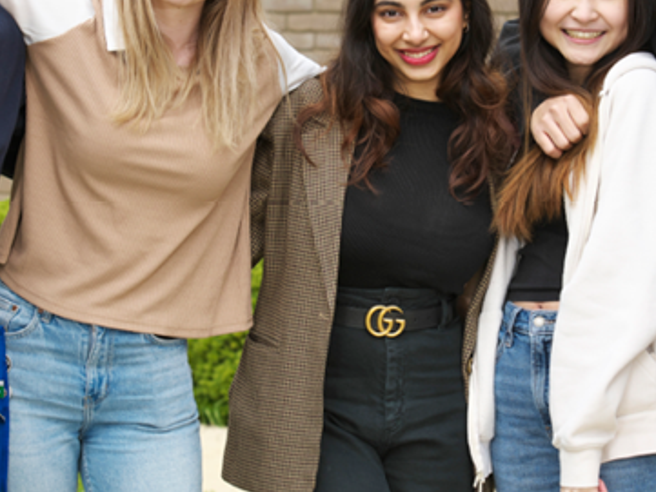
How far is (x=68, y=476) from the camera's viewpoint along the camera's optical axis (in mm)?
2841

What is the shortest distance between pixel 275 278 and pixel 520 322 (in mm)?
584

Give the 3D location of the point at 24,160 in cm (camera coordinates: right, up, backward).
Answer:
(-70, 20, -285)

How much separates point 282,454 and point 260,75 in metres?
0.90

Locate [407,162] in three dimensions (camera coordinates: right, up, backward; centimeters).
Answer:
(19, 20, -293)

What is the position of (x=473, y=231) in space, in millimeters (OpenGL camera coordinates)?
(337, 34, -2858)

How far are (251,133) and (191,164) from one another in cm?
18

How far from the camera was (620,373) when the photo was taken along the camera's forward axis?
253cm

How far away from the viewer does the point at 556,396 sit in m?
2.62

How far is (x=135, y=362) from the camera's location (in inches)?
111

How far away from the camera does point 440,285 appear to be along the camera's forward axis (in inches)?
113

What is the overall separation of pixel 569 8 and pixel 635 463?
3.34 feet

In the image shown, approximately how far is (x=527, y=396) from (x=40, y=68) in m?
1.33

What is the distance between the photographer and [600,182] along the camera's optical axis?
2.63m

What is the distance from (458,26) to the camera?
2938 millimetres

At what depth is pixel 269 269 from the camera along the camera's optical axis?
296 centimetres

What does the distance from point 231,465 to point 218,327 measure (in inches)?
12.8

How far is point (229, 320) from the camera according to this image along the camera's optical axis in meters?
2.93
